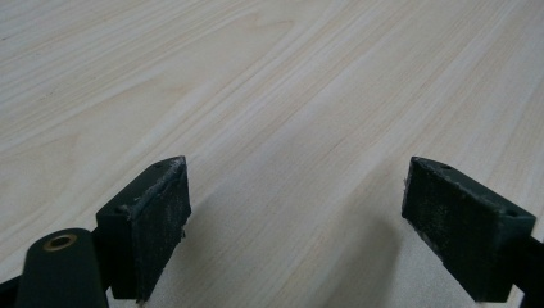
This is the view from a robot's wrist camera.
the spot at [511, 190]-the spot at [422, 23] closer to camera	The spot at [511, 190].
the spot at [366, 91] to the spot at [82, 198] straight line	5.6 in.
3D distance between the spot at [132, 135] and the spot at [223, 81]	2.1 in.
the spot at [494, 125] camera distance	5.4 in.
